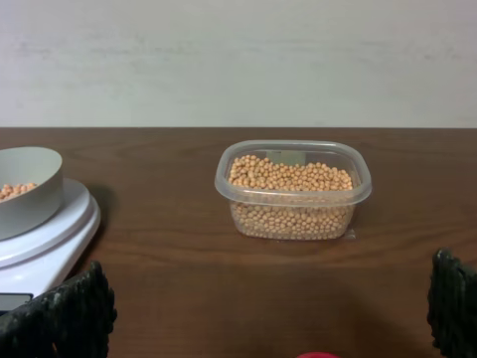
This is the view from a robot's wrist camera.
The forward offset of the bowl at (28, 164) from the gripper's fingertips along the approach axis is 26.0 centimetres.
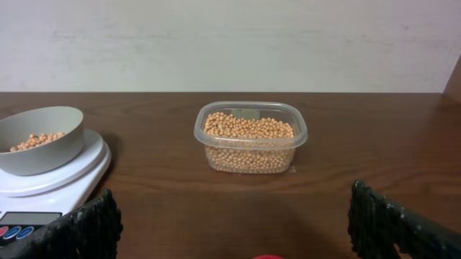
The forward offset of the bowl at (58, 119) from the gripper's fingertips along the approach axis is 26.0 centimetres.
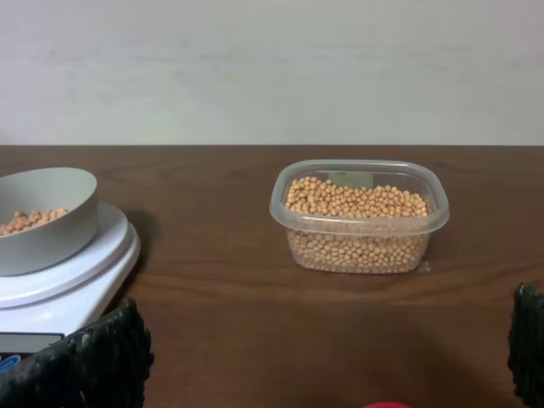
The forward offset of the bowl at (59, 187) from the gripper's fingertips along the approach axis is 26.2 centimetres.
